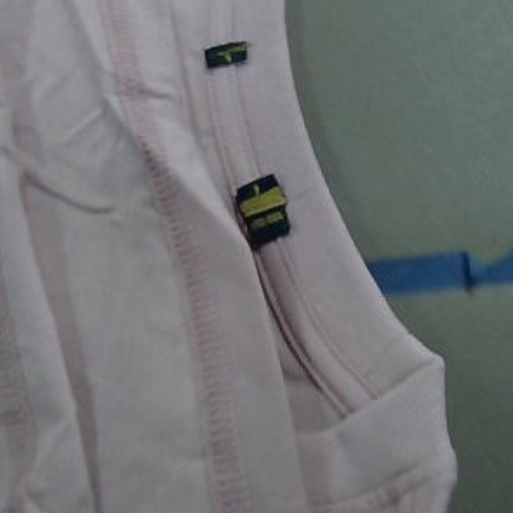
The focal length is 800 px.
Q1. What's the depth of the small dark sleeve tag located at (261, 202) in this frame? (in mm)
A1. 215

